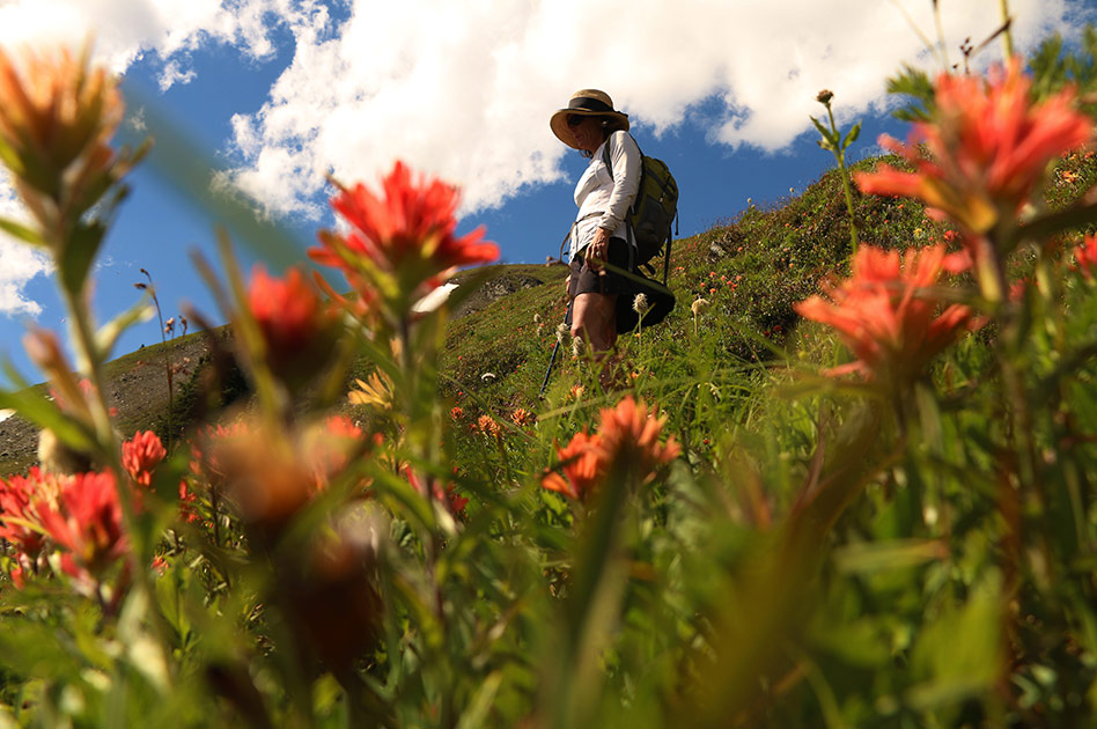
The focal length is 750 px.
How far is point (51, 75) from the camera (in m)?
0.64
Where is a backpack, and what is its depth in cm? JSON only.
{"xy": [652, 211], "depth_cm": 268.6}
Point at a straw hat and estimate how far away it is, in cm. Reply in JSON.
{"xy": [587, 110], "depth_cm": 281.2}
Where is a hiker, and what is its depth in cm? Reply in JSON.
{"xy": [599, 214], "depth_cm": 258.1}
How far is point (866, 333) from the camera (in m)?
0.73
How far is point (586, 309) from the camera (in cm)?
250.9
